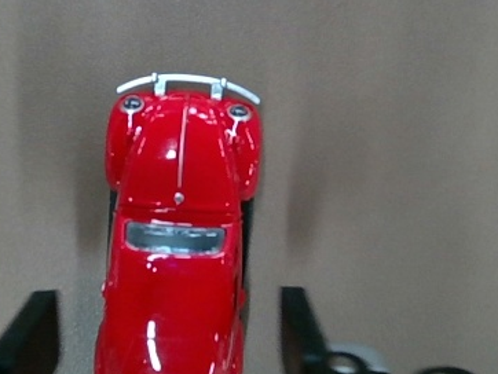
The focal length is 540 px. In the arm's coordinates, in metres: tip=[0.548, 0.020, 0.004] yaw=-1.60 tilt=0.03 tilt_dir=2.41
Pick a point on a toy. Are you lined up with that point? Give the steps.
Toy: at (174, 256)
Where the gripper would land: (170, 311)
Offset right in the image: about 0.003 m
Offset up in the image: about 0.028 m
Image right, in the arm's axes = (cos(yaw), sin(yaw)) = (cos(-1.60), sin(-1.60)) = (-0.029, -1.000)
Image up, in the arm's axes = (-sin(yaw), cos(yaw)) = (1.000, -0.029)
Move = offset right * image right + offset up * image up = 0.003 * (-0.029, -1.000) + 0.028 * (1.000, -0.029) = (0.028, -0.004) m
New position = tip + move = (0.548, 0.020) + (0.028, -0.004) = (0.576, 0.016) m
Length of the move = sqrt(0.028^2 + (-0.004)^2) = 0.028 m
Lined up (within 0.02 m)? 0.028 >= 0.02, so no
